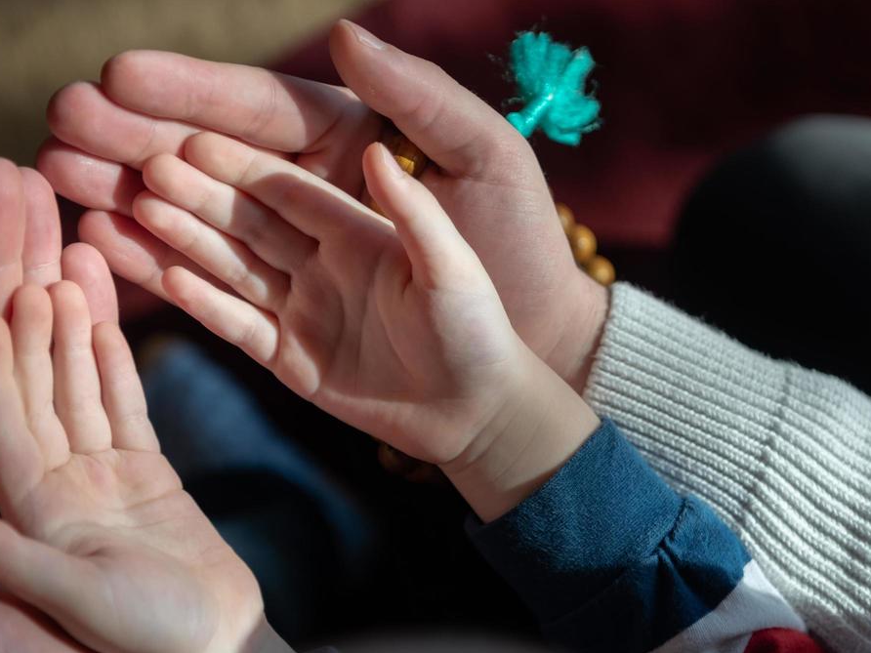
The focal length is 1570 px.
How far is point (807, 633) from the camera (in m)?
0.476
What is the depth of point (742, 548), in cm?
48.0
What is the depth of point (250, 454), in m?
0.555
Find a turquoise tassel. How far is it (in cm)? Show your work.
Location: (553, 89)
Endpoints: (529, 32), (572, 143)
Apparent span = √((572 - 529)² + (143 - 32)²) = 119 px
Physical span ≈ 3.8 cm
Depth = focal length · physical span / apparent span = 1570 · 3.8 / 119 = 50.1 cm
